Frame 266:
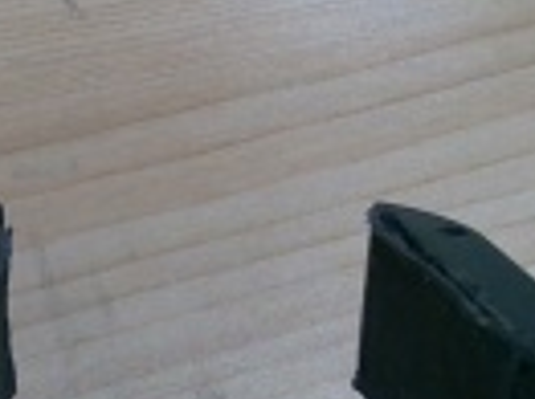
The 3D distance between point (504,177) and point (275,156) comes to 0.045 m.
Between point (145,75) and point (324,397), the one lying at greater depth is point (145,75).
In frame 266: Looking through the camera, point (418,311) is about 0.093 m away.
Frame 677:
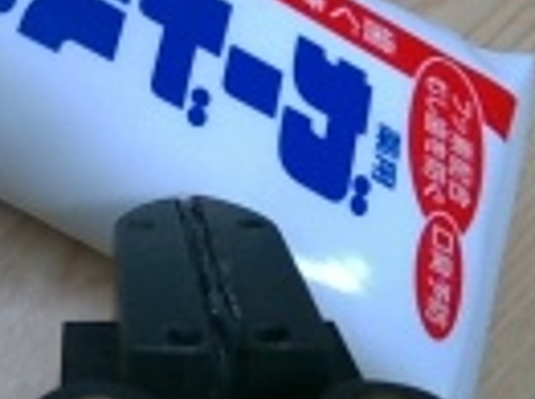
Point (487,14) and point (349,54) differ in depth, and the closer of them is point (349,54).
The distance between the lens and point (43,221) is 0.124 m.
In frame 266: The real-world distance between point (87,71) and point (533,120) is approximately 0.092 m.
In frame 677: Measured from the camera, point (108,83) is 0.105 m away.
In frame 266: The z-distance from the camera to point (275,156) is 0.180 m.
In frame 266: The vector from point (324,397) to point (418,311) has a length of 0.063 m.
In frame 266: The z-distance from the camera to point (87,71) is 0.186 m.
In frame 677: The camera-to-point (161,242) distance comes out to 0.085 m.
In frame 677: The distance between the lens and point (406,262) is 0.096 m.
